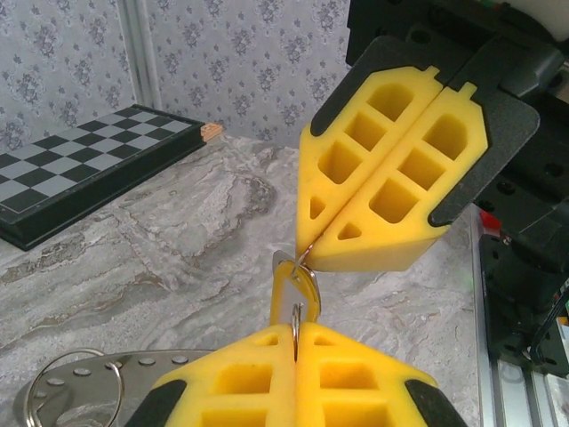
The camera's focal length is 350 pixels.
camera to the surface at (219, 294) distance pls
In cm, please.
approx. 38.7 cm
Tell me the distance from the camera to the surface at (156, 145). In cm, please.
approx. 57.4 cm
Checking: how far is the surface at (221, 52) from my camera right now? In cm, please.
approx. 72.6 cm
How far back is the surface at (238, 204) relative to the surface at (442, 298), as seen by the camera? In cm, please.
approx. 12.5 cm
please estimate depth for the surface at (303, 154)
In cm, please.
approx. 10.5 cm
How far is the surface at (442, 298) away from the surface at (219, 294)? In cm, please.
approx. 25.5 cm
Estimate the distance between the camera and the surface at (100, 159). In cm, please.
approx. 52.7 cm
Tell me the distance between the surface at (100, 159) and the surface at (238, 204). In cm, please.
approx. 22.2 cm
